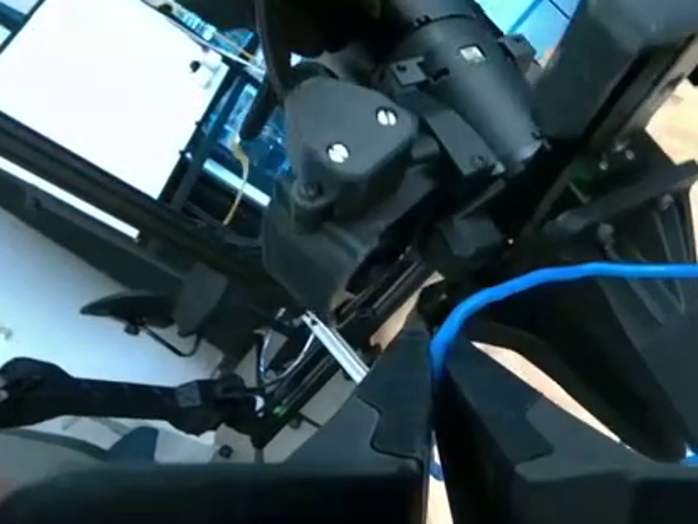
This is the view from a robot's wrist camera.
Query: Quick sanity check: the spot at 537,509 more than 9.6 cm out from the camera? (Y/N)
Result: N
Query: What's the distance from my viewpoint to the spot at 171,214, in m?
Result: 0.670 m
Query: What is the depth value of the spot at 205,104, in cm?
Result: 292.2 cm
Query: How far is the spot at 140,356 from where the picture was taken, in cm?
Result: 288.9 cm
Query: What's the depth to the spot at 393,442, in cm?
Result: 6.2 cm
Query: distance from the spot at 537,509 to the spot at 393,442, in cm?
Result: 1.7 cm
